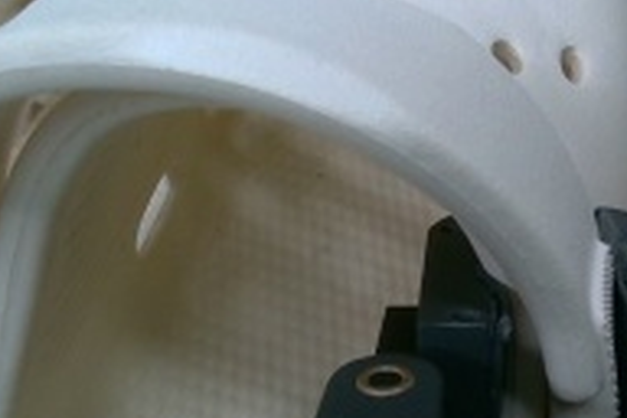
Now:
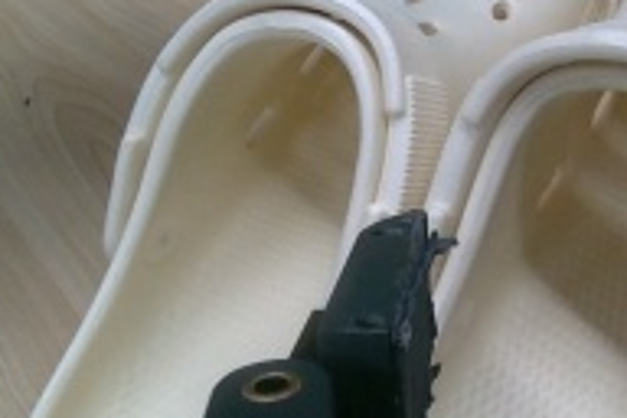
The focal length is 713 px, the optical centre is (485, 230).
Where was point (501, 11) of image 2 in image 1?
out of view
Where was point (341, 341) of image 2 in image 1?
on the gripper
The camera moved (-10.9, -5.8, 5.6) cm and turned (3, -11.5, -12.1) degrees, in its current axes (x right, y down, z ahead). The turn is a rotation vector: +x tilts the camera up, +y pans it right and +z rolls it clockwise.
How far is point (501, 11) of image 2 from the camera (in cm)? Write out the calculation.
Same point in image 1: out of view, so can't triangulate
Depth ≈ 20.9 cm
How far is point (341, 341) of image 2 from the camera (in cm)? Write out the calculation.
Same point in image 1: it moves with the camera, so can't triangulate
Depth ≈ 7.4 cm
